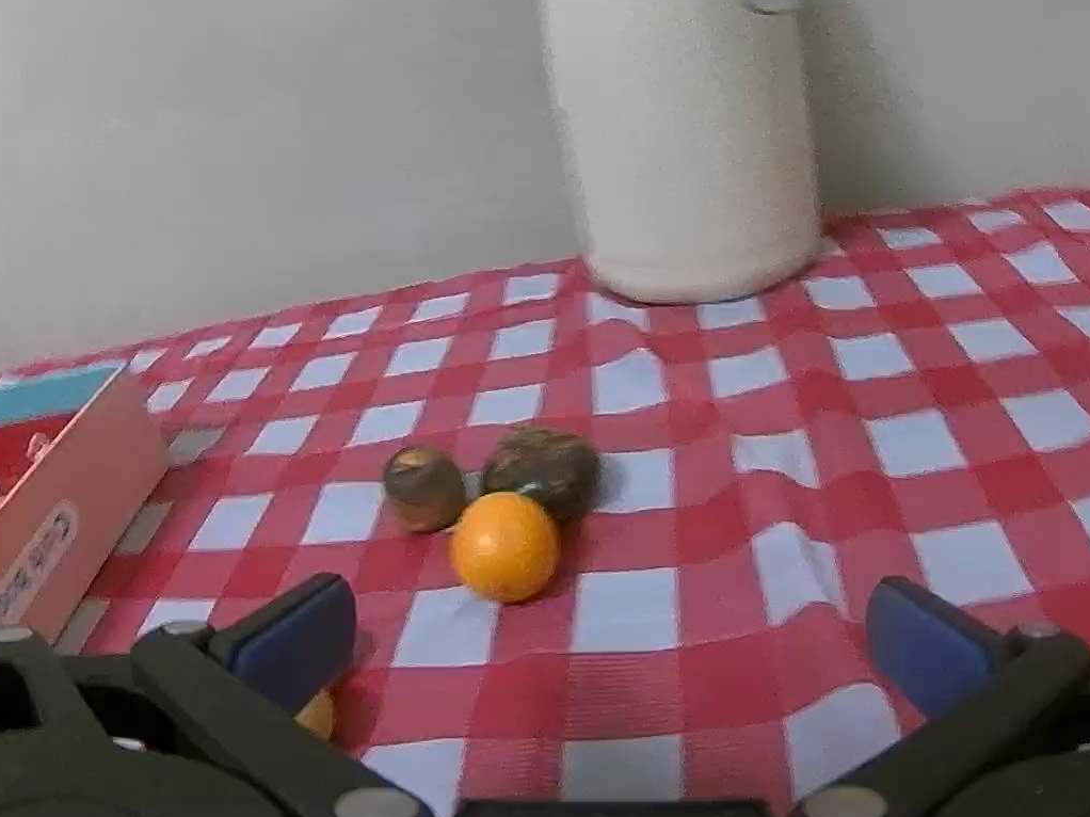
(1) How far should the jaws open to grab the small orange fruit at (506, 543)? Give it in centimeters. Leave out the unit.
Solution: 3.2
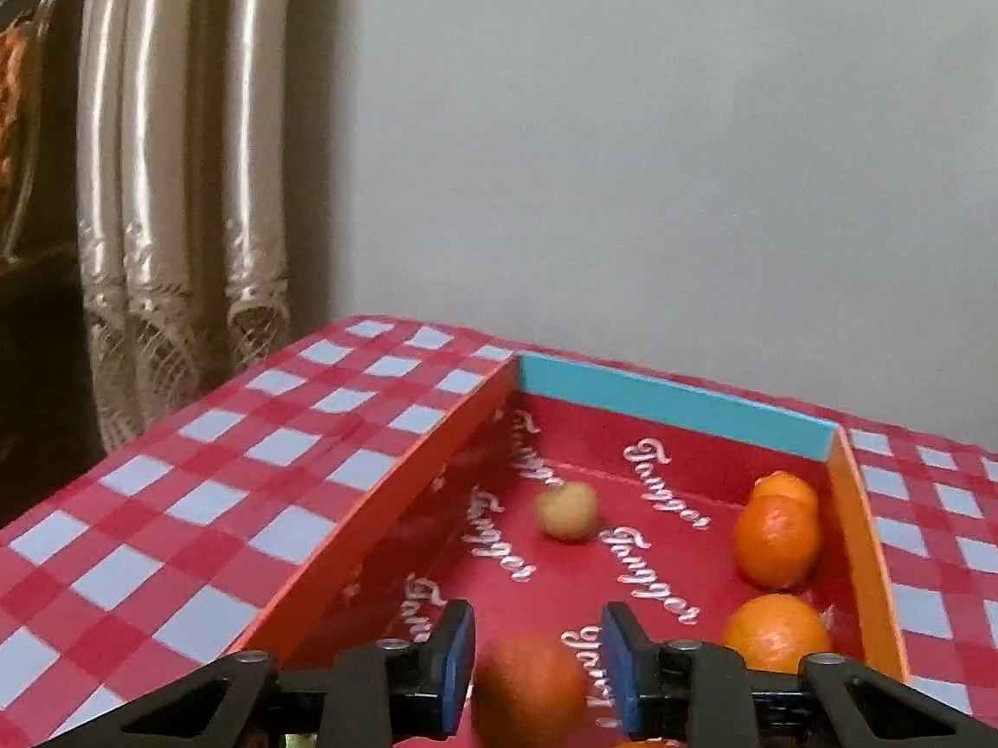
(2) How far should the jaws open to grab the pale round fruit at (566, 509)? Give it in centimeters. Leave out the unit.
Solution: 2.7
